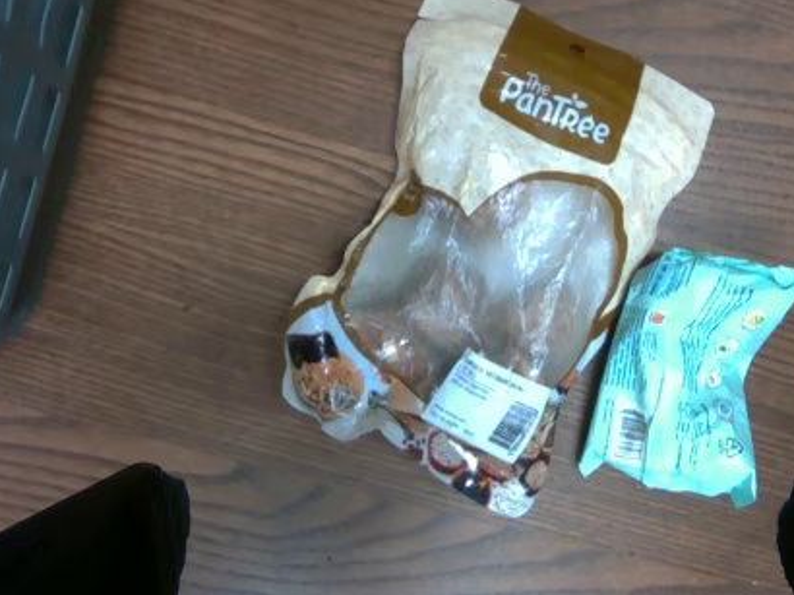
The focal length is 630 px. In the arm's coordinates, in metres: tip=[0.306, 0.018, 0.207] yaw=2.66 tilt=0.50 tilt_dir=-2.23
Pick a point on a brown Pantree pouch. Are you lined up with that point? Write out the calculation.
Brown Pantree pouch: pixel (444, 336)
Spot straight below the gripper: (436, 371)
Offset right in the image ≈ 0.003 m
Offset up in the image ≈ 0.015 m
Image right, in the arm's axes = (cos(yaw), sin(yaw)) = (cos(2.66), sin(2.66)) = (-0.886, 0.463)
Image up, in the arm's axes = (-sin(yaw), cos(yaw)) = (-0.463, -0.886)
Move = offset right × image right + offset up × image up = 0.003 × (-0.886, 0.463) + 0.015 × (-0.463, -0.886) = (-0.010, -0.012) m
Goal = tip + move = (0.306, 0.018) + (-0.010, -0.012) = (0.296, 0.006) m
Distance to move = √((-0.010)² + (-0.012)²) = 0.016 m
Lined up (within 0.02 m)? 0.016 < 0.02, so yes
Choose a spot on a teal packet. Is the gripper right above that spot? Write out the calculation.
Teal packet: pixel (711, 303)
Spot straight below the gripper: (436, 371)
Offset right in the image ≈ 0.124 m
Offset up in the image ≈ 0.030 m
Image right, in the arm's axes = (cos(yaw), sin(yaw)) = (cos(2.66), sin(2.66)) = (-0.886, 0.463)
Image up, in the arm's axes = (-sin(yaw), cos(yaw)) = (-0.463, -0.886)
Move = offset right × image right + offset up × image up = 0.124 × (-0.886, 0.463) + 0.030 × (-0.463, -0.886) = (-0.124, 0.031) m
Goal = tip + move = (0.306, 0.018) + (-0.124, 0.031) = (0.182, 0.049) m
Distance to move = √((-0.124)² + 0.031²) = 0.128 m
Lined up (within 0.02 m)? 0.128 ≥ 0.02, so no
